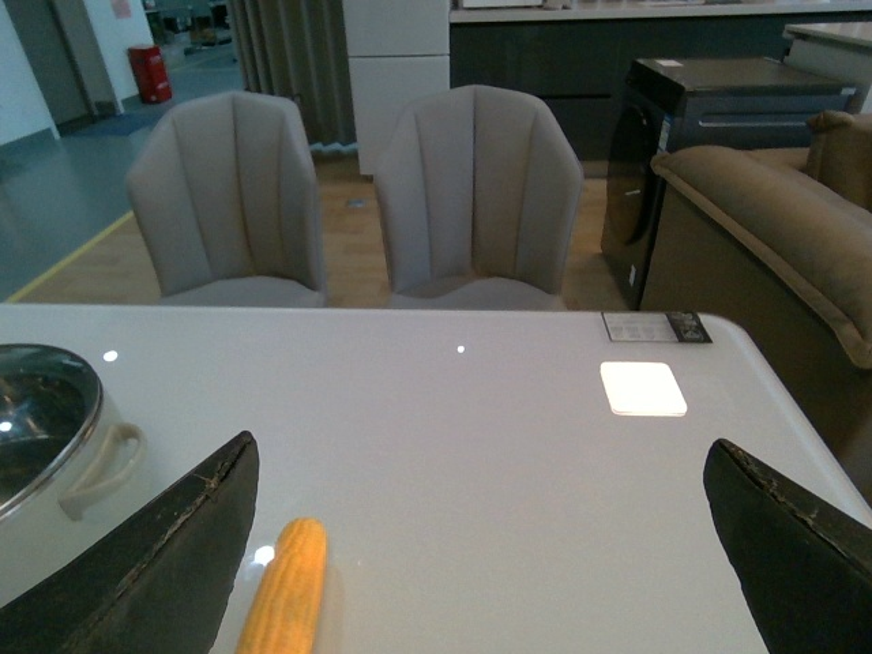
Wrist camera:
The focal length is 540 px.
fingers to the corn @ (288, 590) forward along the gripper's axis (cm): 16.0
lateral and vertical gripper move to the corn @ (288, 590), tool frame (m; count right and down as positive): -0.112, 0.274
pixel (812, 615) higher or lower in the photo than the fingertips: lower
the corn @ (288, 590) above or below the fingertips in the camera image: below
